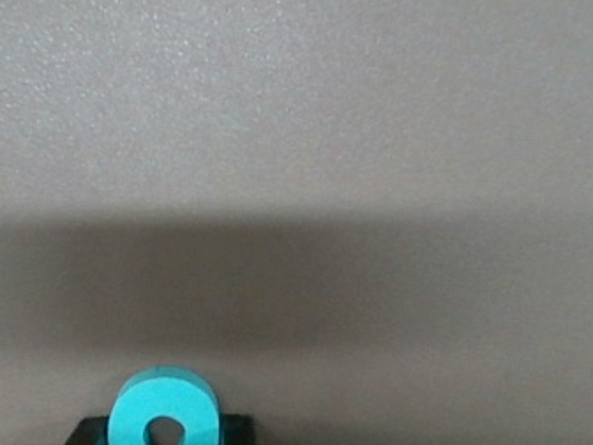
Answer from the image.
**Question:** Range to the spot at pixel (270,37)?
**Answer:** Approx. 0.151 meters

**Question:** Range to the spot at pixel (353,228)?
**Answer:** Approx. 0.158 meters

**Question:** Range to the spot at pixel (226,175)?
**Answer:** Approx. 0.152 meters

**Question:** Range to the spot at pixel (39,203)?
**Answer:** Approx. 0.146 meters

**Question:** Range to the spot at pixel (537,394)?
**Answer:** Approx. 0.169 meters

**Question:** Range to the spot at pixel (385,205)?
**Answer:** Approx. 0.159 meters

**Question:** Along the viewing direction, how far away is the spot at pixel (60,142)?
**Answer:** Approx. 0.145 meters

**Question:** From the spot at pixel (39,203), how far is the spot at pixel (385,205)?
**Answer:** Approx. 0.078 meters

